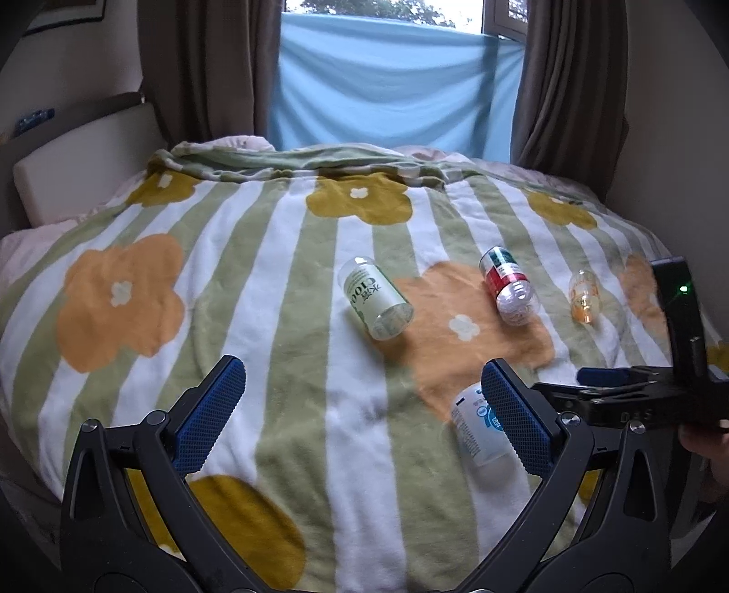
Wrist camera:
Pixel (449, 272) has a depth from the camera of 45.6 cm.
Pixel (430, 498) has a depth from the camera of 18.5 cm.
Pixel (174, 95) has a depth from the camera of 65.4 cm.
Pixel (402, 410) has a depth from the camera of 25.8 cm.
